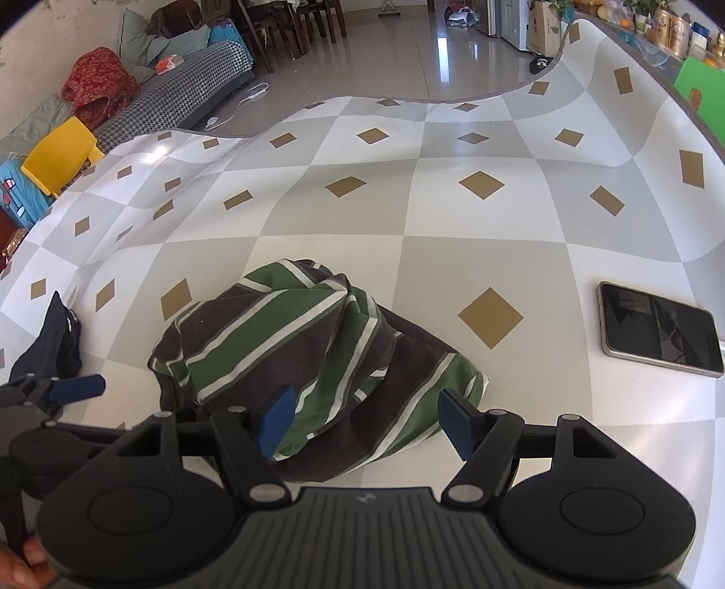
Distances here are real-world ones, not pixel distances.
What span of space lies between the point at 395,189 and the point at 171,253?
1.032 feet

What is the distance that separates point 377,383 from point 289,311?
0.274ft

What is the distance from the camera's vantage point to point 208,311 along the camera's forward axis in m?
0.23

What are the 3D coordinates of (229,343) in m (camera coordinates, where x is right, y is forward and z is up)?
(-0.092, 0.216, -0.019)

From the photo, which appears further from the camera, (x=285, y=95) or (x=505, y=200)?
(x=285, y=95)

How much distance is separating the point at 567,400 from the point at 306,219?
0.34 metres

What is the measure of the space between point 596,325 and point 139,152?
1.07 meters

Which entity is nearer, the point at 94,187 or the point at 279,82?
the point at 94,187

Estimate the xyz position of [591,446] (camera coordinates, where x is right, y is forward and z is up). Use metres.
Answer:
(0.059, 0.069, -0.035)

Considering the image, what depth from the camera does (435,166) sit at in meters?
0.41

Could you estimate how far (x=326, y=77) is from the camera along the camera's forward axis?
1.59 m

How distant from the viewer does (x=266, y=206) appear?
423 millimetres

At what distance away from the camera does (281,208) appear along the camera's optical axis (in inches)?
16.17

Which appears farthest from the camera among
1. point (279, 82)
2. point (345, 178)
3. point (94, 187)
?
point (279, 82)

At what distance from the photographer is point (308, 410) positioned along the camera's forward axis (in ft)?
0.74

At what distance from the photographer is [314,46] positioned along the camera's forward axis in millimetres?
2175

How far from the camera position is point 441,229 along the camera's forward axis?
13.52 inches

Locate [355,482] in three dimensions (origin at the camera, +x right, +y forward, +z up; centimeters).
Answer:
(-0.7, 22.5, -12.2)

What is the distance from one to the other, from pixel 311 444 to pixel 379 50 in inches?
102.04

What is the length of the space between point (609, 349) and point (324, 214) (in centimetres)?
33.3

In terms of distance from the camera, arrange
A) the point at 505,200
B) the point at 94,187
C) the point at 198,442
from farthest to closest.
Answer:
the point at 94,187 > the point at 505,200 > the point at 198,442

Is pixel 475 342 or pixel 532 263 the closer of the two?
pixel 475 342

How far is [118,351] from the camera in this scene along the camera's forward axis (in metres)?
0.34
